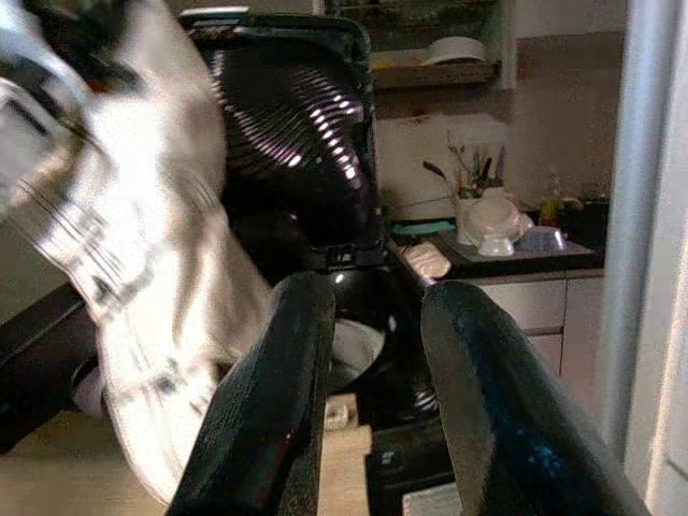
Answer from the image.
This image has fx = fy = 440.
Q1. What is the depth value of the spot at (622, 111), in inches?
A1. 11.6 in

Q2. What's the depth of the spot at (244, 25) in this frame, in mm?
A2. 712 mm

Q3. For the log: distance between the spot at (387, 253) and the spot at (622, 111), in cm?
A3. 50.4 cm

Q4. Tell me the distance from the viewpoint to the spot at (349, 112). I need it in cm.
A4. 71.5 cm

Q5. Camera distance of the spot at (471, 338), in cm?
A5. 7.4 cm

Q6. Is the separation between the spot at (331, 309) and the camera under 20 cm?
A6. yep

